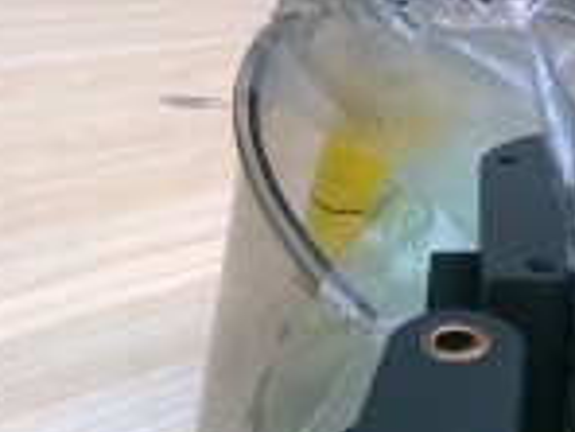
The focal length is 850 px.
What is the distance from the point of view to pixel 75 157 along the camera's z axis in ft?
1.28

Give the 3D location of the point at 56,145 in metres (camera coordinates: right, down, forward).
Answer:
(-0.096, -0.031, 0.393)

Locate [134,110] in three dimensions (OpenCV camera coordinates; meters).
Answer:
(-0.070, -0.051, 0.426)

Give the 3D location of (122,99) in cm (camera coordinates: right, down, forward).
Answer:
(-7.6, -5.7, 43.2)

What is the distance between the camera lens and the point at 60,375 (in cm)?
29.9

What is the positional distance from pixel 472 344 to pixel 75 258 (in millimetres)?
287

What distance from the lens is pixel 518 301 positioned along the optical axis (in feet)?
0.25

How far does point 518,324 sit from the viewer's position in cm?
7.8

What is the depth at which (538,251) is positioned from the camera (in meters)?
0.08

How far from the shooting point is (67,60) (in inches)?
17.58

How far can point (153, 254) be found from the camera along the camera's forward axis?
35.3 cm

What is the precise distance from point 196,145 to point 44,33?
11.1 cm

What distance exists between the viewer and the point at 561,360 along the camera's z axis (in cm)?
7.8

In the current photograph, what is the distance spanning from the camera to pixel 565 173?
0.10 meters
